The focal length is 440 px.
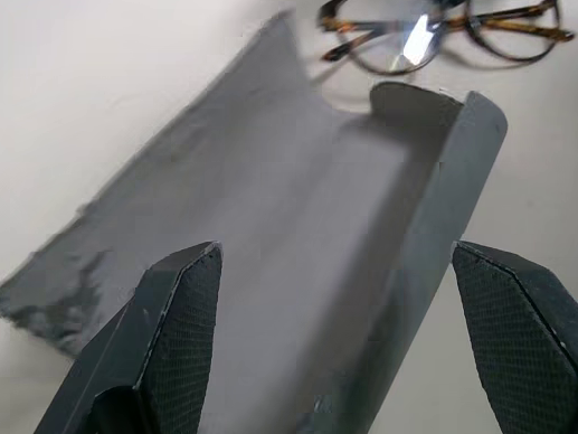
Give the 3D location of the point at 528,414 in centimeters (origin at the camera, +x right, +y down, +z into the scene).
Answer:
(3.8, 3.2, 6.9)

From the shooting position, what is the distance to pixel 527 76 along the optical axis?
8.16 inches

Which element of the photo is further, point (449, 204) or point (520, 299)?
point (449, 204)

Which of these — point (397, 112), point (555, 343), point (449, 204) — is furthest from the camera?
point (397, 112)

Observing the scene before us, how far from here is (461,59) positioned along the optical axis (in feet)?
0.72

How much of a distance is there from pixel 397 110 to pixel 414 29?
68mm

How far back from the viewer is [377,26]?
0.24 m

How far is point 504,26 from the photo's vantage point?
22.9cm

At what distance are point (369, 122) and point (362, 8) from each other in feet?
0.30

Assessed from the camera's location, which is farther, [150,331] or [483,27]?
[483,27]

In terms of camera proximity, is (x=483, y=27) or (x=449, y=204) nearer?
(x=449, y=204)

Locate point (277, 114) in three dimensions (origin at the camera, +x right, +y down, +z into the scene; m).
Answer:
(-0.005, -0.049, 0.212)

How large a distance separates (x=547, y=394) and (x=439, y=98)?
142 mm

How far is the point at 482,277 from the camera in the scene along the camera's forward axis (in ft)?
0.29

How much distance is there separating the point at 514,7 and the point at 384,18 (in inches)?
2.78

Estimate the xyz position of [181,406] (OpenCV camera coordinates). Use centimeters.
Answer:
(-1.7, 3.0, 7.1)

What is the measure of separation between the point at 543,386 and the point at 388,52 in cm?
20.0

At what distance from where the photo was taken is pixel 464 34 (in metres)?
0.23

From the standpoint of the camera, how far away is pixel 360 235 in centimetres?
17.2

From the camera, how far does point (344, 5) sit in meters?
0.26

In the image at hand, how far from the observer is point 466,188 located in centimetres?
15.0

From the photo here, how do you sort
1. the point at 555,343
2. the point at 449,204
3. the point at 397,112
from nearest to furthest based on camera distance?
the point at 555,343
the point at 449,204
the point at 397,112
